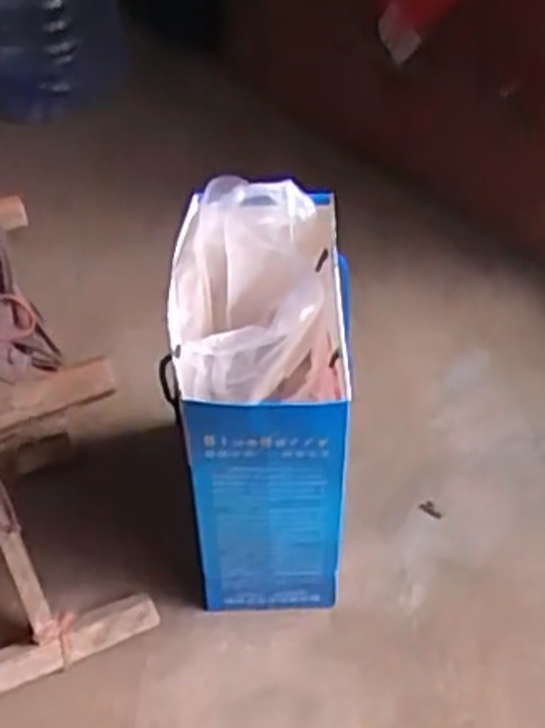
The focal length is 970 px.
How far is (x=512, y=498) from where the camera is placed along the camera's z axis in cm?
95.8

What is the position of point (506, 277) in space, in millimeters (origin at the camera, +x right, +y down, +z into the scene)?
(303, -111, 1235)

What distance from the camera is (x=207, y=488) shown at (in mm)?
746

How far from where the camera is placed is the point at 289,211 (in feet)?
2.740

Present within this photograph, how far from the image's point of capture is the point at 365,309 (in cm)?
117.6

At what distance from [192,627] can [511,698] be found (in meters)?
0.288

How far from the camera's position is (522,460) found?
3.255 ft

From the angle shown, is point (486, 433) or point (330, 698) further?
point (486, 433)

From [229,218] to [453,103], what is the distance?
58.7 centimetres

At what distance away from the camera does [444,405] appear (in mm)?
1054

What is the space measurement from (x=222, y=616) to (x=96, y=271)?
62.1 cm

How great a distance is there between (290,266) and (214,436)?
0.544ft

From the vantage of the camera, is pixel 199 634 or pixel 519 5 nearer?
pixel 199 634

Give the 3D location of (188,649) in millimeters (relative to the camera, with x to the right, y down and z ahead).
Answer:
(-74, 252, 854)

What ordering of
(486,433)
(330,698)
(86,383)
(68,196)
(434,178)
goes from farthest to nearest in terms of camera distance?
(68,196) → (434,178) → (486,433) → (330,698) → (86,383)

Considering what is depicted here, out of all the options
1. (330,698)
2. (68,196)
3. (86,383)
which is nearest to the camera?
(86,383)

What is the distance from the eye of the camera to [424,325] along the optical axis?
1.167 m

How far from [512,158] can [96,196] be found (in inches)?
26.00

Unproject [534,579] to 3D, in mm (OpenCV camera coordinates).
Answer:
(249, 205, 894)

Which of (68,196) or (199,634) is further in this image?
(68,196)

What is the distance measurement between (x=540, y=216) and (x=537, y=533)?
1.564 ft

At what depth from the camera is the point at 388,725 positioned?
2.647 feet

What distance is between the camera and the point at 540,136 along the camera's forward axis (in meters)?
1.205
